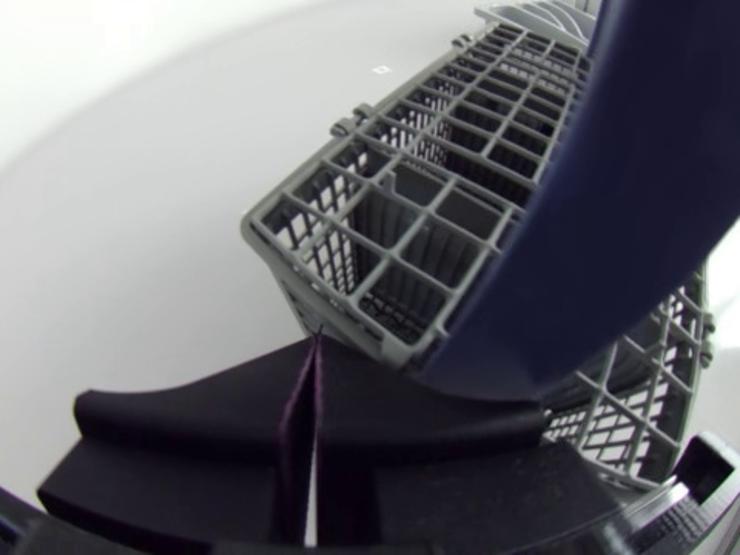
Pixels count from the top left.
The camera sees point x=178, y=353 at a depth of 193 mm.
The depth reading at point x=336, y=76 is 340 mm.
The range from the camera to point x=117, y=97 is 354 mm.
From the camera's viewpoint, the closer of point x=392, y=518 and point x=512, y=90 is point x=392, y=518.
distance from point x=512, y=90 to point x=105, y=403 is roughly 173 mm
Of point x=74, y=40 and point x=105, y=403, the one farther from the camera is point x=74, y=40.
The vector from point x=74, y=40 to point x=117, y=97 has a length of 122 mm.
